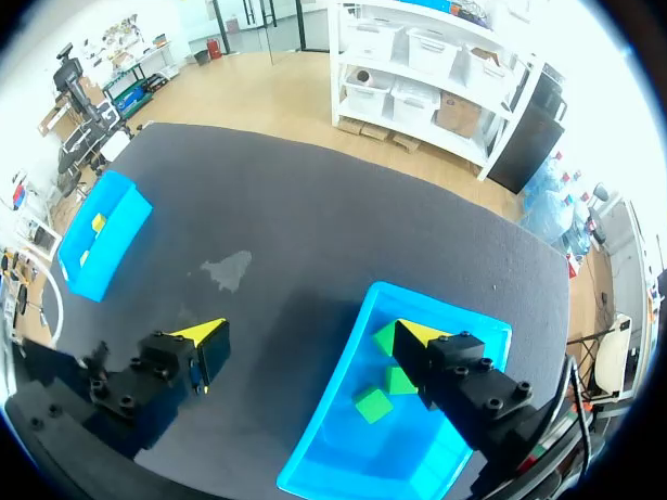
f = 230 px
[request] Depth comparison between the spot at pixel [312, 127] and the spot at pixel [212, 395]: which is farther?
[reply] The spot at pixel [312, 127].
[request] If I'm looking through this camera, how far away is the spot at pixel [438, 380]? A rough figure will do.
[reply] Around 7 cm.
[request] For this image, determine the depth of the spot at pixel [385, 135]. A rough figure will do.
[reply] Around 136 cm.
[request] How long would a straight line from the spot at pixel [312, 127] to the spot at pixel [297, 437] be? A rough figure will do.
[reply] Around 167 cm.
